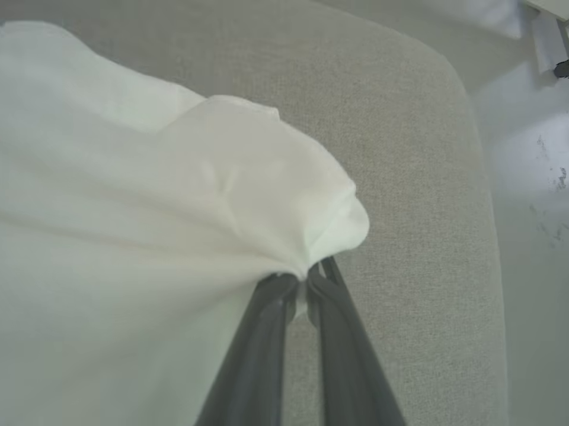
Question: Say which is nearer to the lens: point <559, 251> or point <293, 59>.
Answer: point <293, 59>

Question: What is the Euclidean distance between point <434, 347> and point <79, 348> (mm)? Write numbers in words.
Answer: two hundred thirty millimetres

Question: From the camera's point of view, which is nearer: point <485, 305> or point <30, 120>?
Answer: point <30, 120>

